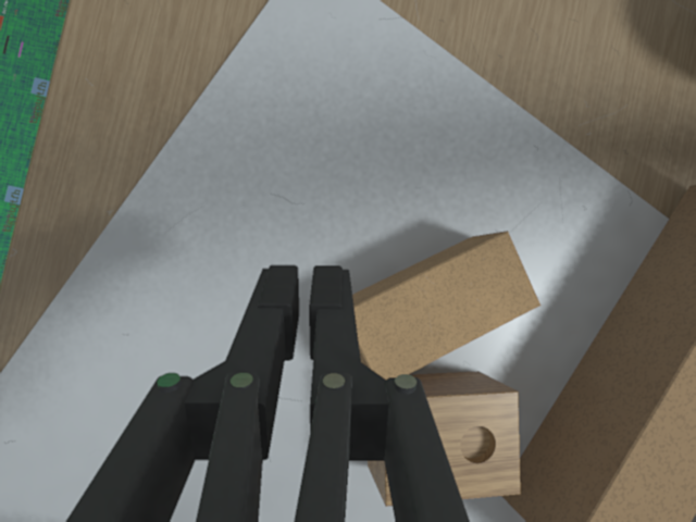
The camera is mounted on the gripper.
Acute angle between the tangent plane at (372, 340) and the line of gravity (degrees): 90
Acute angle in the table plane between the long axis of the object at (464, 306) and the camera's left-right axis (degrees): 25
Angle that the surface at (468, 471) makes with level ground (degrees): 0
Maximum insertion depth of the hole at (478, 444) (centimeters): 0.6
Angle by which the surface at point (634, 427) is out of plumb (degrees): 0
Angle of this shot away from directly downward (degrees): 8
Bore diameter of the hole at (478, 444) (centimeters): 1.8
